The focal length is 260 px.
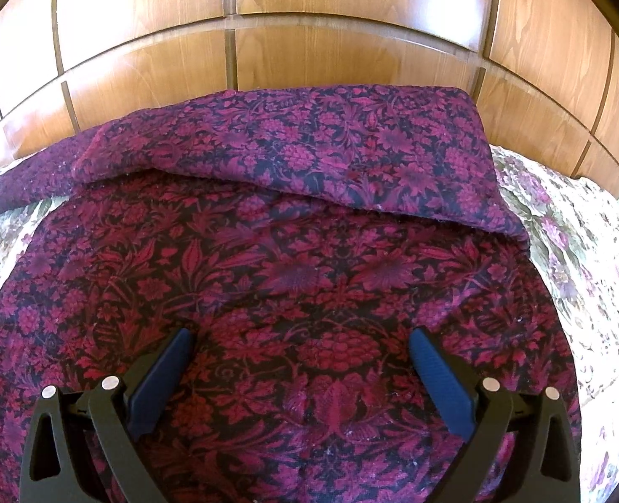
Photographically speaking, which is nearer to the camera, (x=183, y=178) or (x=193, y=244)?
(x=193, y=244)

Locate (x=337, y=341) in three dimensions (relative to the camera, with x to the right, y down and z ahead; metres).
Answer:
(0.013, 0.042, 0.115)

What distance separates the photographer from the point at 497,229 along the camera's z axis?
5.93 inches

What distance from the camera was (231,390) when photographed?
9.4cm

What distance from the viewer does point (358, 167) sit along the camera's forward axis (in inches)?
6.62

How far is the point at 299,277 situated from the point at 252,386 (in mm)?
62

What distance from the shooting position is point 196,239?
0.143 metres

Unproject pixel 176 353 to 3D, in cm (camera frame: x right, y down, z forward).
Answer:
(-5.5, 4.2, 9.0)

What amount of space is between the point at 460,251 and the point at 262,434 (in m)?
0.160

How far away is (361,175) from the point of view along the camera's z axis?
0.165m

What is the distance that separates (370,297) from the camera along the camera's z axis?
134 millimetres

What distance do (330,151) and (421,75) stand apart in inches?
11.06

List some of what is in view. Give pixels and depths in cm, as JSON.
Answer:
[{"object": "wooden headboard", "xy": [300, 39], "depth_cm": 27.1}]

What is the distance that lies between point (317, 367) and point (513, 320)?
0.425 feet

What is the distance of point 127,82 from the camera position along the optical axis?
0.957 feet

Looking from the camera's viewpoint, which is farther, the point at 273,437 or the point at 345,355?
the point at 345,355

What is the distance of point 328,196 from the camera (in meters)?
0.166

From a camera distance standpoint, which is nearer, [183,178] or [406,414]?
[406,414]
